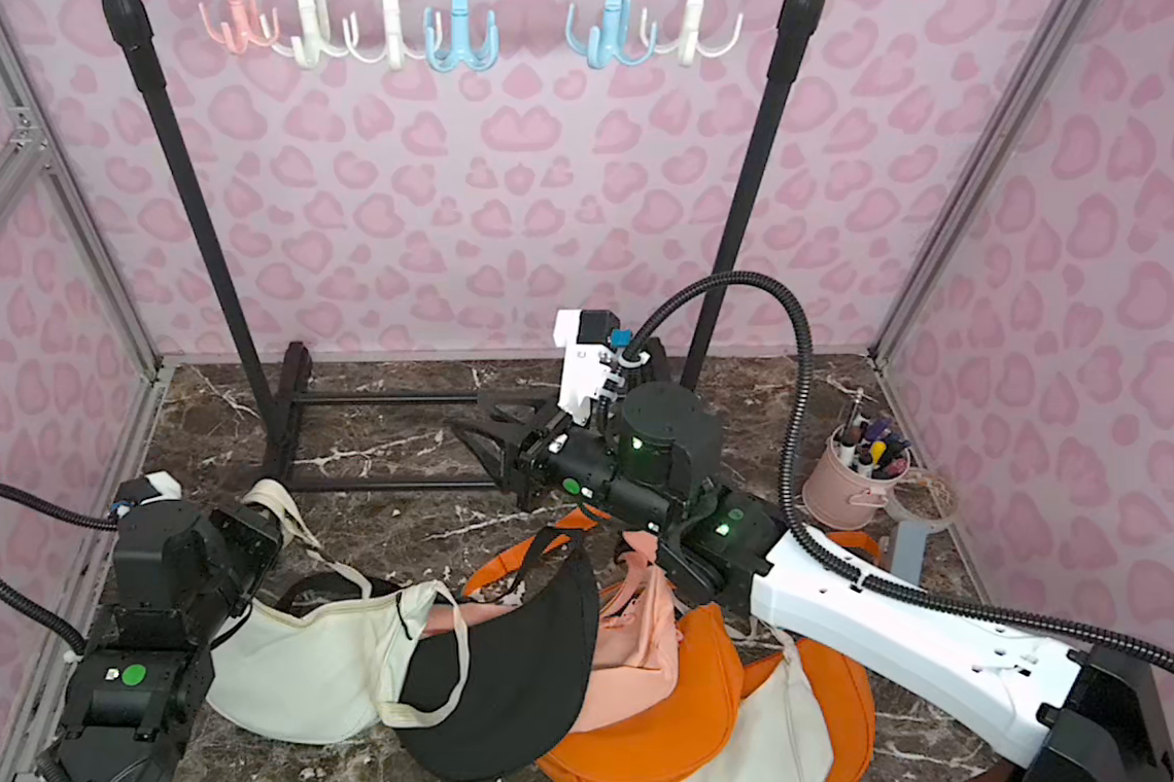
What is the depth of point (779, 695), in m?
0.85
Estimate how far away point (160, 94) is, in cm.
70.3
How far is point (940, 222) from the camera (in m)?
1.07
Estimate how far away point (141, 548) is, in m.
0.54
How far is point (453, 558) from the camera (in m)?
1.00
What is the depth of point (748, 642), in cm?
92.1
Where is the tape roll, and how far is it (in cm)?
(927, 497), 105.9 cm
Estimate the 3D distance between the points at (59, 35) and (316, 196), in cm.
33.9
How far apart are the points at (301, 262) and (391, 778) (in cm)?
70.9
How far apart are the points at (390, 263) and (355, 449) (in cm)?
27.8
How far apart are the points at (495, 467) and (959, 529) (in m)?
0.77
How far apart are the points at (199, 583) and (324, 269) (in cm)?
66.4
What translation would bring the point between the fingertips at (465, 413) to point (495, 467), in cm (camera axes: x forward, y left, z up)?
-2.9, -2.6, -4.8
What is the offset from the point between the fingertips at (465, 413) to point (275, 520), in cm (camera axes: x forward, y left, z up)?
4.1, 18.3, -10.2
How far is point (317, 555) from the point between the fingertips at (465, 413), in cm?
21.6
